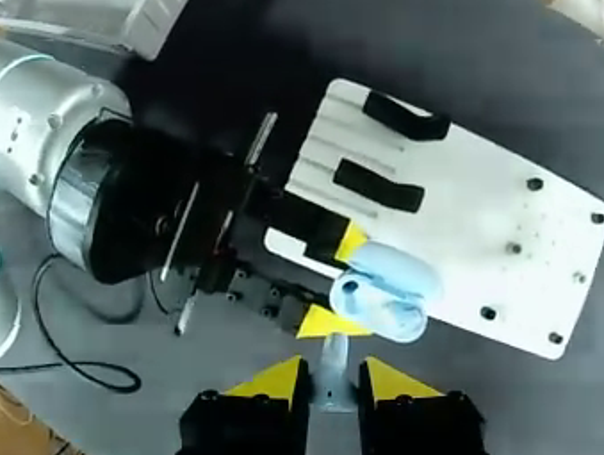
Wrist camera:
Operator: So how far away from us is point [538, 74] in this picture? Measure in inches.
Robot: 11.5 in
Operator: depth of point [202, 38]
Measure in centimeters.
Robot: 33.2 cm
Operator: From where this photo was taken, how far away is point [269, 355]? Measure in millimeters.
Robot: 321 mm
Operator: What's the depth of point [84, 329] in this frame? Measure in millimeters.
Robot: 345 mm
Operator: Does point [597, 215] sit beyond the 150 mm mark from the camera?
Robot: Yes
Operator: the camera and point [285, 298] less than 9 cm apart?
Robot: No
